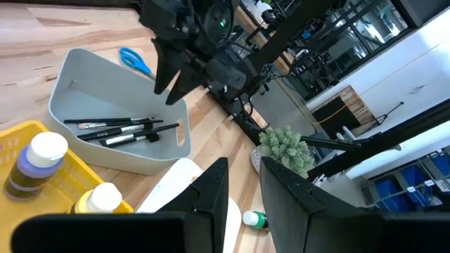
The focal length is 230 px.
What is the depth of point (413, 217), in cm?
3.5
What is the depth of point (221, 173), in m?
0.083
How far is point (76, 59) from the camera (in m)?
0.322
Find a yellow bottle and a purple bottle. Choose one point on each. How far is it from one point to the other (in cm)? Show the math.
Yellow bottle: at (100, 200), depth ≈ 20.8 cm
Purple bottle: at (38, 164), depth ≈ 20.1 cm
Gap in the image plane ≈ 6.3 cm
Depth gap = 20.8 - 20.1 = 0.7 cm
Straight-line distance = √(gap in the image plane² + depth gap²) = √(6.3² + 0.7²) = 6.3 cm
